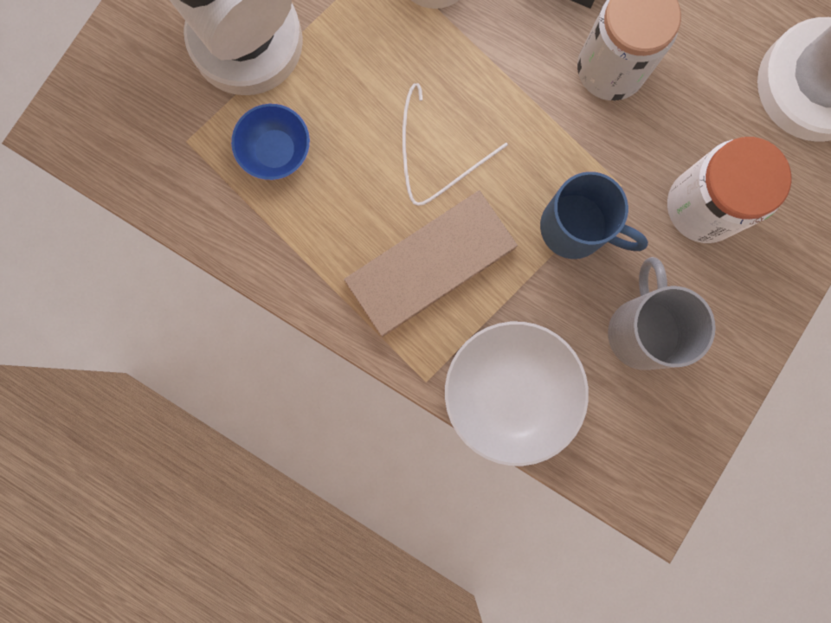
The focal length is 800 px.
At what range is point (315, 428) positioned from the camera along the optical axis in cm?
174.9

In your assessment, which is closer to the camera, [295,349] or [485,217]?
[485,217]

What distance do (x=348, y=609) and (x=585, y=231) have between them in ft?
1.99

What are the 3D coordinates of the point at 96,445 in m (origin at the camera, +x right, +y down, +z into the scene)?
(-0.448, 0.188, 1.122)

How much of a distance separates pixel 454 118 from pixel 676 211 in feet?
0.87

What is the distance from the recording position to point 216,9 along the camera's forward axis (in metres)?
0.74

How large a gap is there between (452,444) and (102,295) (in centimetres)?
84.1

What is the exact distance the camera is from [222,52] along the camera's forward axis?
2.585 feet

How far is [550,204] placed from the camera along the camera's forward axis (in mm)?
841

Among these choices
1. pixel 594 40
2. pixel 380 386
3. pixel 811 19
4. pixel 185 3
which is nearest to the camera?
pixel 185 3

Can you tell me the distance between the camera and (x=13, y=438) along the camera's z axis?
95.1 centimetres

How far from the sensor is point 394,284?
0.87 m

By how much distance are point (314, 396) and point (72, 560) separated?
1023mm

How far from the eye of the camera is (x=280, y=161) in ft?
2.95

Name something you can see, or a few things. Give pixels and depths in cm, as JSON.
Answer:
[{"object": "bowl", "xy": [516, 394], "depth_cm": 87.7}]

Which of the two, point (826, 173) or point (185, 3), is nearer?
point (185, 3)

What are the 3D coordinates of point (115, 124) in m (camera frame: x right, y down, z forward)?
(-0.341, -0.213, 0.909)

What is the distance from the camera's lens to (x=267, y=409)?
1.75 m
